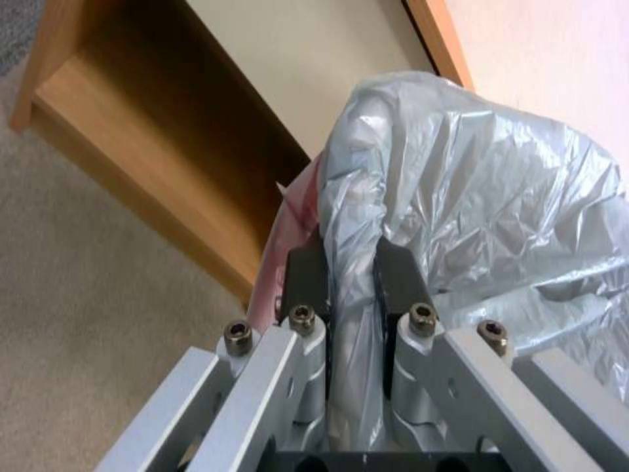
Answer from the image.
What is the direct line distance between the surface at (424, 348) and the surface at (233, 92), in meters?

0.618 meters

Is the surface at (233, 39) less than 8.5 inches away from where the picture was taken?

No

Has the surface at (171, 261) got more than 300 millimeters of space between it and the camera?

Yes

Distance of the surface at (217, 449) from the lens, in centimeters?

6.1 centimeters

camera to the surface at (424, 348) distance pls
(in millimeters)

87 millimeters

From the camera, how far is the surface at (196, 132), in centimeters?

52.4 centimeters

